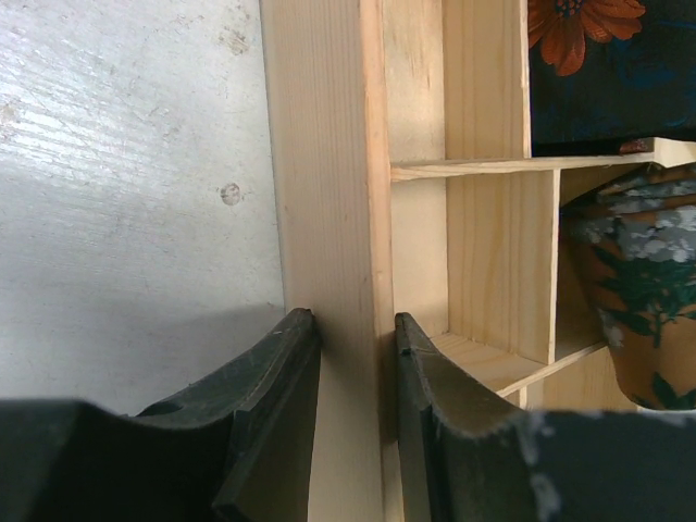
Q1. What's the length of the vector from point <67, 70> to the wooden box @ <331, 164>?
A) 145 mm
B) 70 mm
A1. B

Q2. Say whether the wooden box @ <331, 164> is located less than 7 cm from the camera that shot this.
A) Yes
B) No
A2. B

